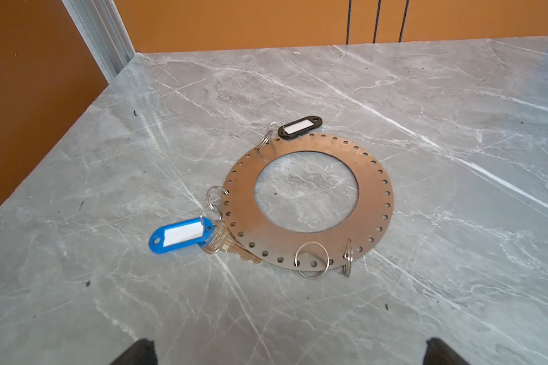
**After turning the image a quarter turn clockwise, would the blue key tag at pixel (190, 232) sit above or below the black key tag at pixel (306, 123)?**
above

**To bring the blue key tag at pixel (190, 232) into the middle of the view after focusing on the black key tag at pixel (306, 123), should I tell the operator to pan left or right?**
left

